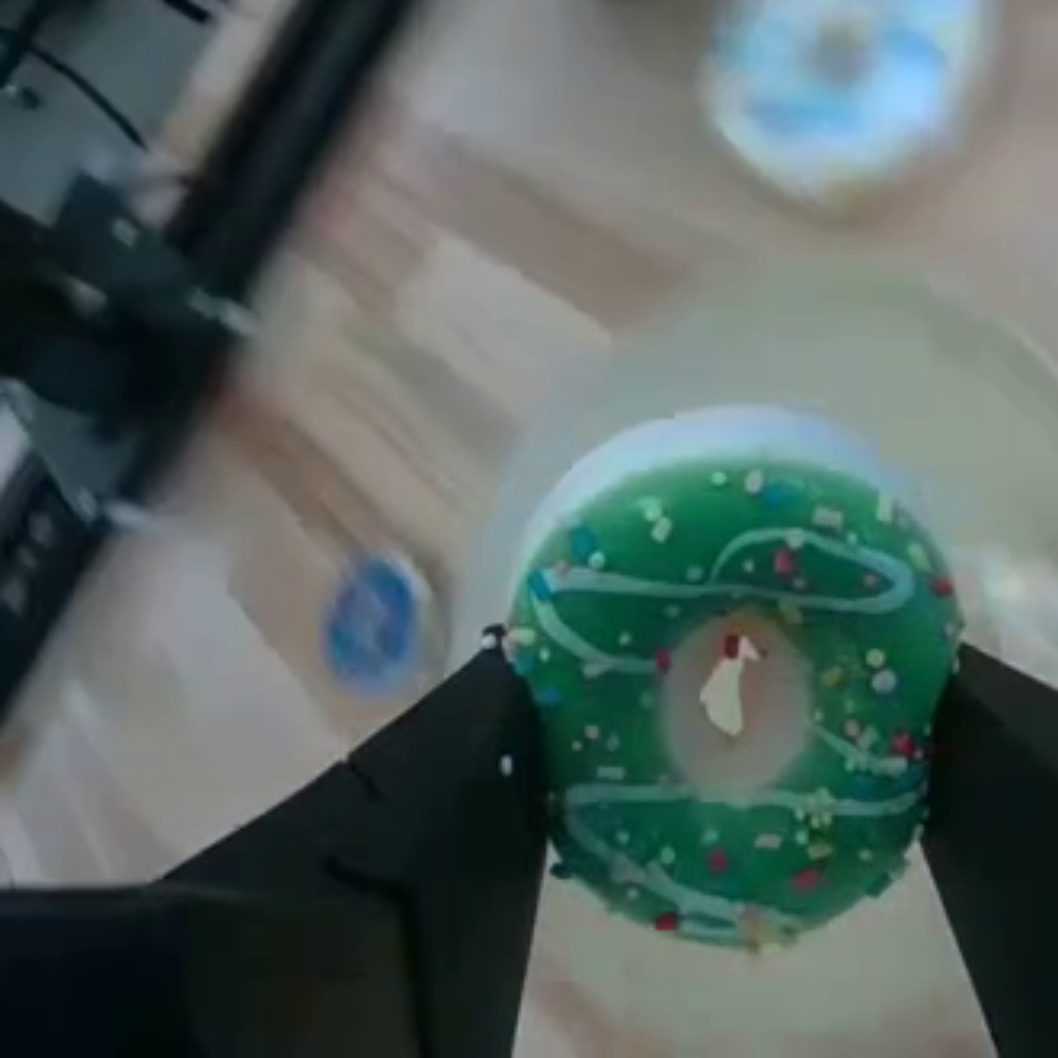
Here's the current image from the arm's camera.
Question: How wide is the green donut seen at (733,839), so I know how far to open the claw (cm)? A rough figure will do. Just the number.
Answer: 4

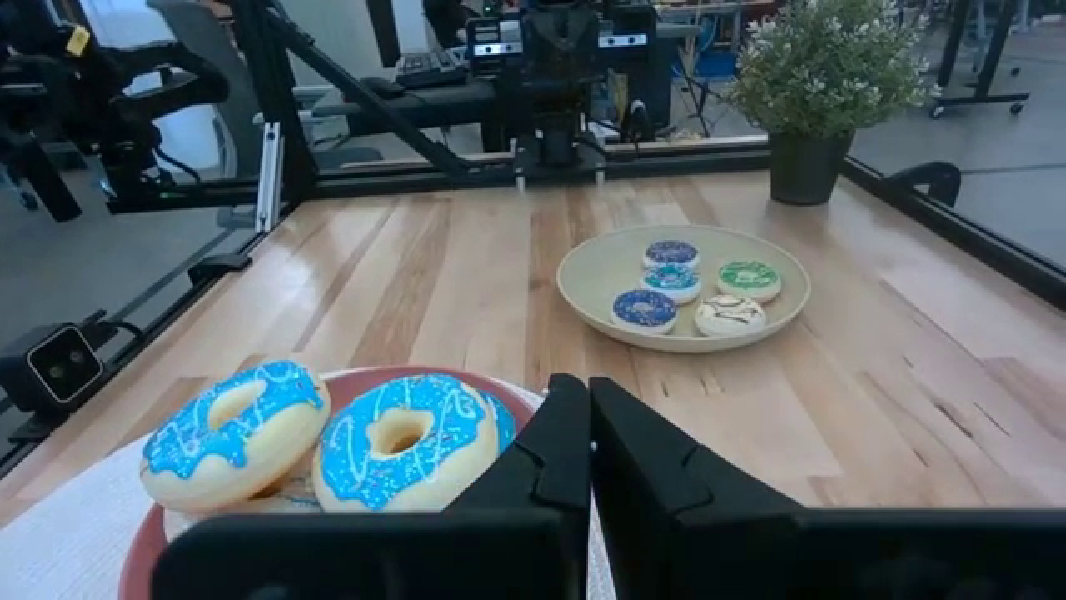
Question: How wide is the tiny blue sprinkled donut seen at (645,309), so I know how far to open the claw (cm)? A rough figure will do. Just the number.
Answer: 5

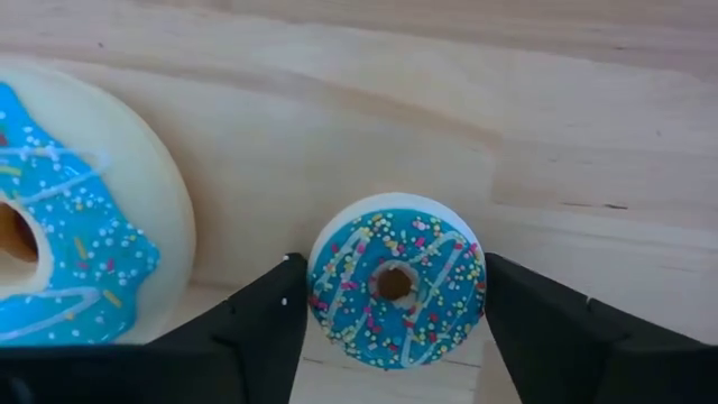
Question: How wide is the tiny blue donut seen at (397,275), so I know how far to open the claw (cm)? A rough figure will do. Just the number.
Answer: 4

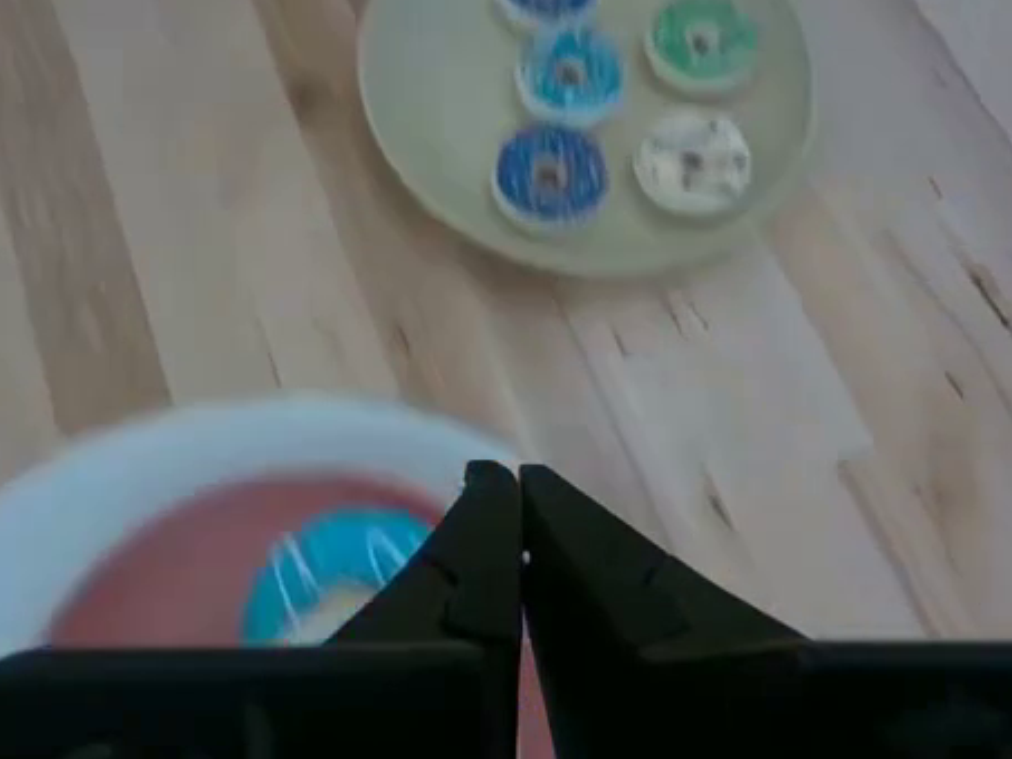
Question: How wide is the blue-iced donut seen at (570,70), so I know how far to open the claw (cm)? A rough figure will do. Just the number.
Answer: 5

